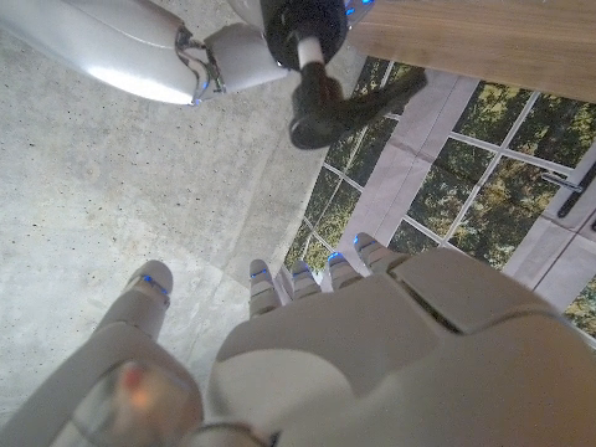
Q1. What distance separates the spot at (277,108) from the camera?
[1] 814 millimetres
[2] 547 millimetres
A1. 1

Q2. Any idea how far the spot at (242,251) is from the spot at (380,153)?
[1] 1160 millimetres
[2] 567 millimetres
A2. 2

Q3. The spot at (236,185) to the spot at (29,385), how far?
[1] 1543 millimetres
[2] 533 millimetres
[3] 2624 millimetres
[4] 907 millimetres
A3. 4

